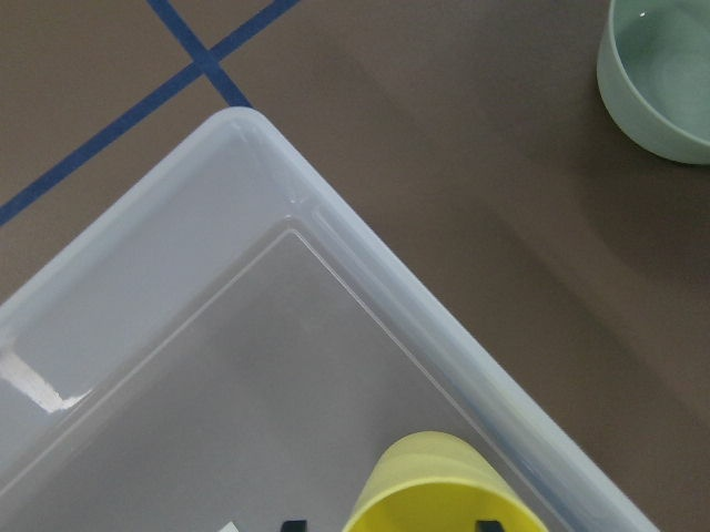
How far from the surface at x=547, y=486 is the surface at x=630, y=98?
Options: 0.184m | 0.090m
0.184m
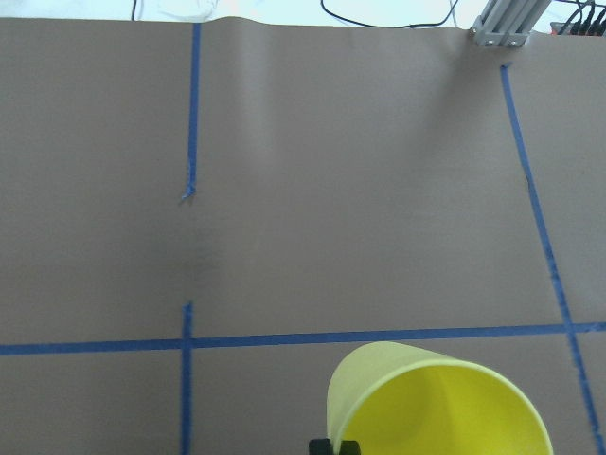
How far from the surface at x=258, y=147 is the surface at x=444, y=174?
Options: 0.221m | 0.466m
0.221m
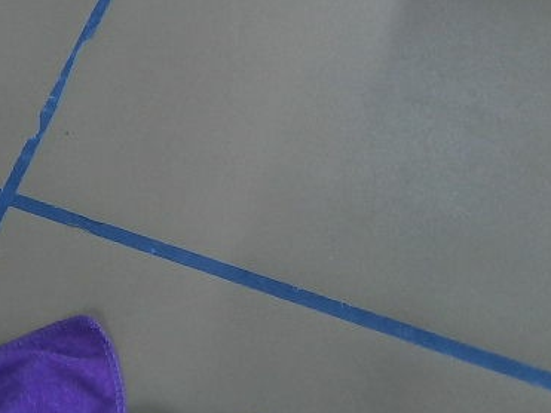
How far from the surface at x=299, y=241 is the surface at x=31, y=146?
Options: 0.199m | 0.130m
0.199m
